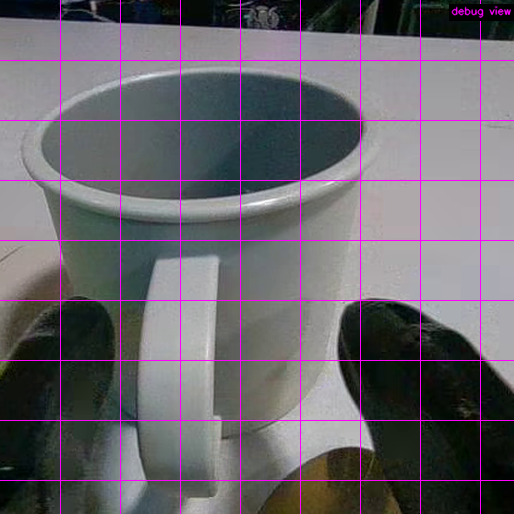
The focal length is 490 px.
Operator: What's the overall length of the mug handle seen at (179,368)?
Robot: Judging from the image, the mug handle seen at (179,368) is about 4.4 cm long.
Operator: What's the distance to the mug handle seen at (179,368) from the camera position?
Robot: Measured from the camera, the mug handle seen at (179,368) is 8.2 cm away.
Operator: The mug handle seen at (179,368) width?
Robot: The mug handle seen at (179,368) is approximately 1.2 cm in width.
